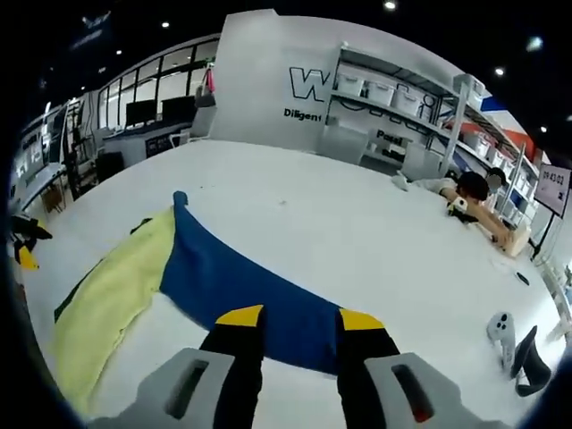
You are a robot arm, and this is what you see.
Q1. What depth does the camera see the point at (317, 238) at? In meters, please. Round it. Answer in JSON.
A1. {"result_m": 0.36}

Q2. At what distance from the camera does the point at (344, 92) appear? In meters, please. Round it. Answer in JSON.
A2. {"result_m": 1.54}

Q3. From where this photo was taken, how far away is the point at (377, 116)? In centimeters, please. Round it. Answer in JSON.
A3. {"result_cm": 206}

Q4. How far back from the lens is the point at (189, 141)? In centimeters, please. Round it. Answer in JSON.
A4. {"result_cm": 150}

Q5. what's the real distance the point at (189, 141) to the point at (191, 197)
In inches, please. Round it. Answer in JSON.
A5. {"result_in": 61}

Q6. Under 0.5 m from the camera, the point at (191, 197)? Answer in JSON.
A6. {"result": true}

